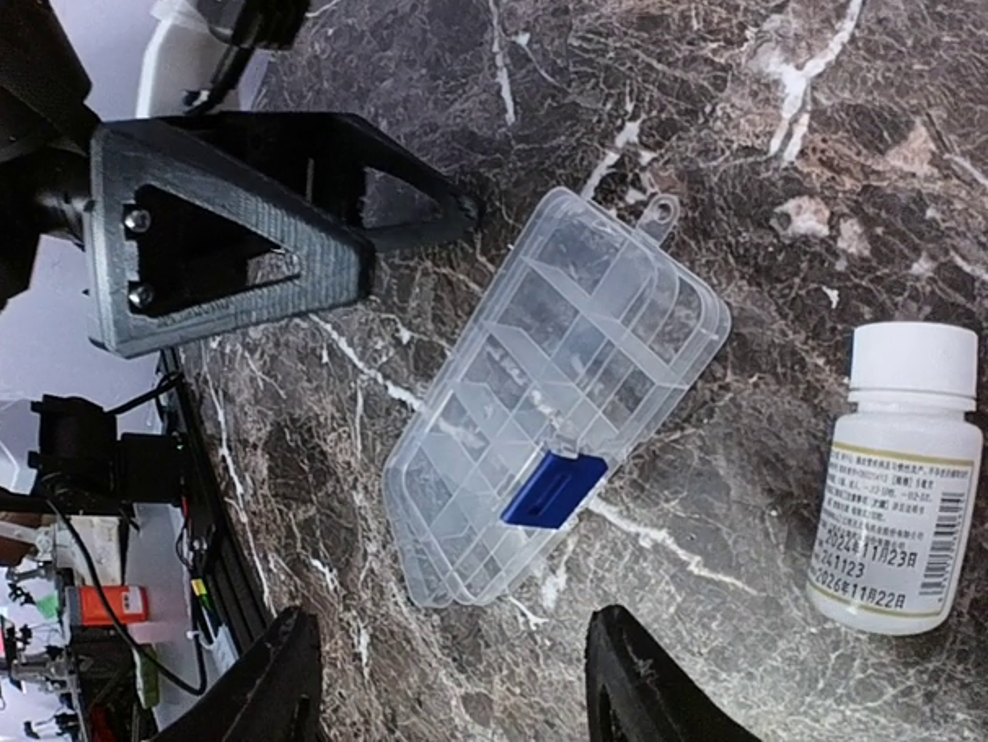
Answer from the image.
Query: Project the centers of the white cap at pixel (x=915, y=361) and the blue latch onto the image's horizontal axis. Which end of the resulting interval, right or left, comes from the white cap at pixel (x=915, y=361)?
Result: right
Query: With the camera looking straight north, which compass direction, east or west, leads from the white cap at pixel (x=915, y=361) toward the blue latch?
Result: west
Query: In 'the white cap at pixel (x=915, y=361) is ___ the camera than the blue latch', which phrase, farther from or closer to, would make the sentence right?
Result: closer to
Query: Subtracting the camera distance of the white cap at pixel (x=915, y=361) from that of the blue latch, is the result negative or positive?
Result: positive
